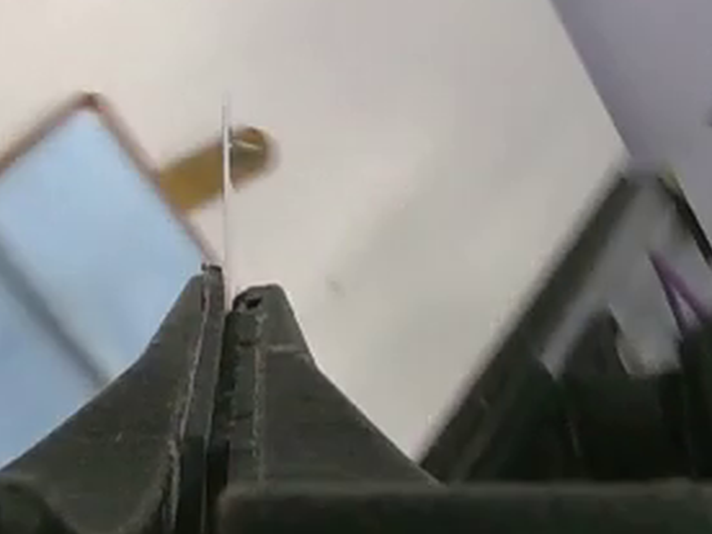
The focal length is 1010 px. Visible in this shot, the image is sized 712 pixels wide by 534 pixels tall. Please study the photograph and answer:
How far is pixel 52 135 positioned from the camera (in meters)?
0.354

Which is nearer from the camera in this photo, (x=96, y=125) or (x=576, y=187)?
(x=96, y=125)

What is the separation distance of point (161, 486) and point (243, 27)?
1.322ft

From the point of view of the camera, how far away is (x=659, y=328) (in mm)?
707

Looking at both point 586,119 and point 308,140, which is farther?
point 586,119

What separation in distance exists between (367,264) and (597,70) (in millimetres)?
395

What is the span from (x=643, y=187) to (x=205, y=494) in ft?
2.374

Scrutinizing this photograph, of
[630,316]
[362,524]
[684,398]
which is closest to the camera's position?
[362,524]

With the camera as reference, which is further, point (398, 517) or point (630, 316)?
point (630, 316)

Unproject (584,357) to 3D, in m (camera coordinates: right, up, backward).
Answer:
(0.133, -0.052, -0.611)

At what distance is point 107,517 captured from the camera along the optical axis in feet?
0.218

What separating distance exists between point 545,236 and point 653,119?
0.228m

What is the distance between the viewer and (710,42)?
2.452 ft

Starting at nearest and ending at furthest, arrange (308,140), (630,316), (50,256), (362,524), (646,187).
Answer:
(362,524) → (50,256) → (308,140) → (630,316) → (646,187)

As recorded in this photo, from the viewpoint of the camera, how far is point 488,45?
642 mm

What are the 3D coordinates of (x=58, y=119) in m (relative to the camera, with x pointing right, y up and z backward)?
(-0.109, 0.054, -0.360)

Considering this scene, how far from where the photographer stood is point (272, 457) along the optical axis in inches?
3.28

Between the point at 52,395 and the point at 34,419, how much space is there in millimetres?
10

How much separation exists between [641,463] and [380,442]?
47.3 centimetres

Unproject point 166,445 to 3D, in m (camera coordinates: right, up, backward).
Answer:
(-0.016, -0.015, -0.086)

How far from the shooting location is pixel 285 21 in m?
0.483

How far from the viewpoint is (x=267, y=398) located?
98 millimetres

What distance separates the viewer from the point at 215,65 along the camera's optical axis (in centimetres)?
43.5
